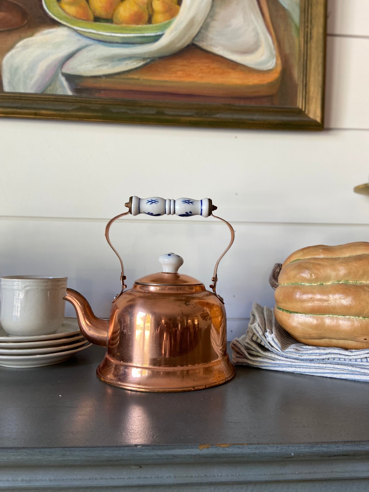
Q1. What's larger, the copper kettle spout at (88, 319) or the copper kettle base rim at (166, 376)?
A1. the copper kettle base rim

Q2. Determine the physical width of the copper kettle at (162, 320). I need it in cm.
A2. ~23.7 centimetres

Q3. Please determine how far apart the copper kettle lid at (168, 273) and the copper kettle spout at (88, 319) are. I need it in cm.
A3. ~12.1 centimetres

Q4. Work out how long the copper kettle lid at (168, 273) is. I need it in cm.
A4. ~8.7 centimetres

